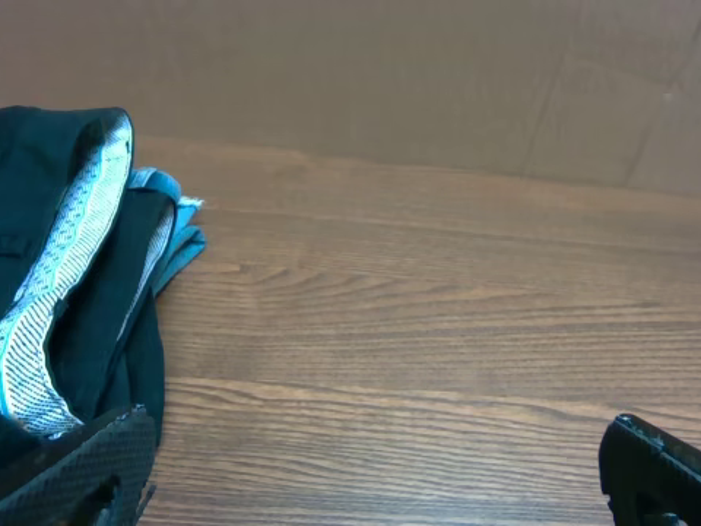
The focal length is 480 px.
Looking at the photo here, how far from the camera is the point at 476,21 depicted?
508 mm

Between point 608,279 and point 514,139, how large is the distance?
235mm

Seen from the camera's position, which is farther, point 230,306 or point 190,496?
point 230,306

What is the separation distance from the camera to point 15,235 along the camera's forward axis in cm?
26.4

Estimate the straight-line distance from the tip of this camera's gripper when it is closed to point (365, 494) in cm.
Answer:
17.8

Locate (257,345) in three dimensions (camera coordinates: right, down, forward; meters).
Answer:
(-0.063, 0.057, 0.331)

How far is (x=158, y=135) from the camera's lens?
605 mm

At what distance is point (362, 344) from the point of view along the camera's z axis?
13.41 inches

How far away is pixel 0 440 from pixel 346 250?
0.945 feet

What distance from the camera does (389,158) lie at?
61.3 centimetres

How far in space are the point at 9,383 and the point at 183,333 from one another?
13.8 centimetres

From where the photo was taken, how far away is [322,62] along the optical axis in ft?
1.784

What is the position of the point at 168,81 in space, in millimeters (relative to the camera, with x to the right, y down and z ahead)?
(-210, -212, 565)

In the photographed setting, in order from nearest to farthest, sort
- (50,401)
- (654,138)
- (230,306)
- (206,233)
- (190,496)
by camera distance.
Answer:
(50,401), (190,496), (230,306), (206,233), (654,138)

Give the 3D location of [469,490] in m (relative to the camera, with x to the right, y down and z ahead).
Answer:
(0.066, 0.125, 0.256)

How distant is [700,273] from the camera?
460 mm

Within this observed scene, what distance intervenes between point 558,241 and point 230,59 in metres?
0.417

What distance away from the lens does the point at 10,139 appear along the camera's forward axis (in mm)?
292

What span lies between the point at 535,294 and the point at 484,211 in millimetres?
146

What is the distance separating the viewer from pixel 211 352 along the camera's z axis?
12.65 inches

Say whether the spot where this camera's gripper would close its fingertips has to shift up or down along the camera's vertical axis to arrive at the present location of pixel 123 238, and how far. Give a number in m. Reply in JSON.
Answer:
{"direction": "up", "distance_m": 0.048}

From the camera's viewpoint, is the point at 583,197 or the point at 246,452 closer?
the point at 246,452

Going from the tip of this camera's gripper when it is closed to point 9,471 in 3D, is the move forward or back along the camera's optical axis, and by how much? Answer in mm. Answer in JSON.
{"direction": "back", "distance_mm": 27}

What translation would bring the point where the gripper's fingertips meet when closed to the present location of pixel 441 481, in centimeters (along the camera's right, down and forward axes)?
(4.5, 8.7, 16.4)

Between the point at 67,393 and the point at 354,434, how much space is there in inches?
5.83

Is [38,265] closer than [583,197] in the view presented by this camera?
Yes

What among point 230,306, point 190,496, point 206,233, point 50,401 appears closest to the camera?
point 50,401
